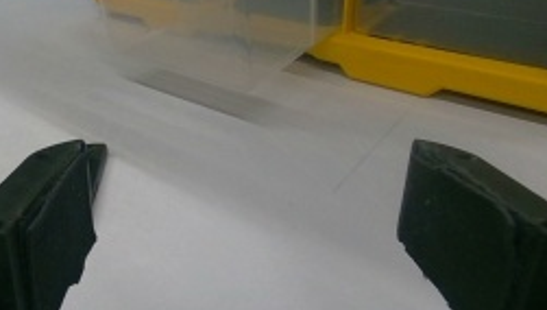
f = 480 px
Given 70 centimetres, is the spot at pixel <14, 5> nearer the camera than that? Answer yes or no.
Yes
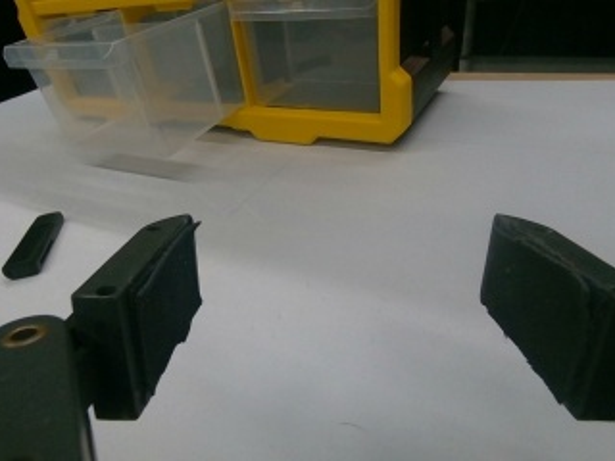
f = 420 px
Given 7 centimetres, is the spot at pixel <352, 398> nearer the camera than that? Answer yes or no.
No
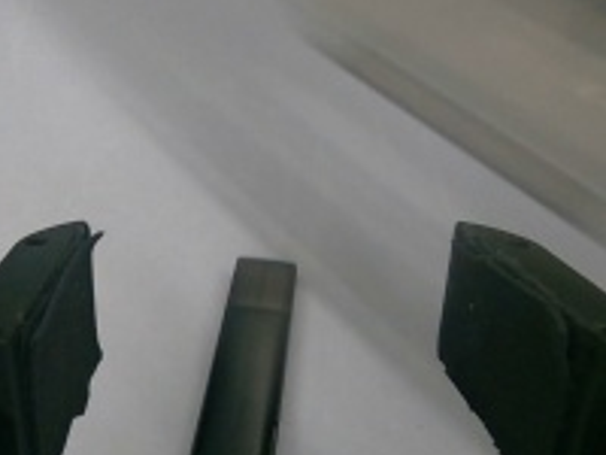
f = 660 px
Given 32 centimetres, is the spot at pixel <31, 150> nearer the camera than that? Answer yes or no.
Yes
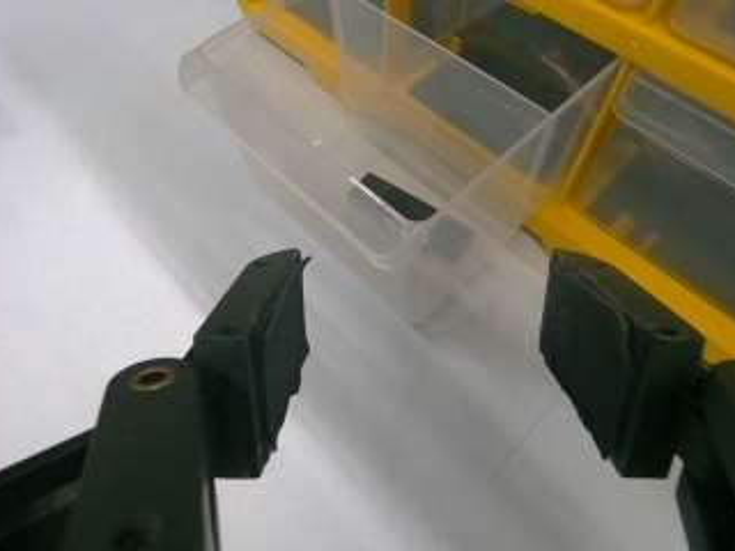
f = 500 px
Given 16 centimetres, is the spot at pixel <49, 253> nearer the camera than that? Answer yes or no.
No
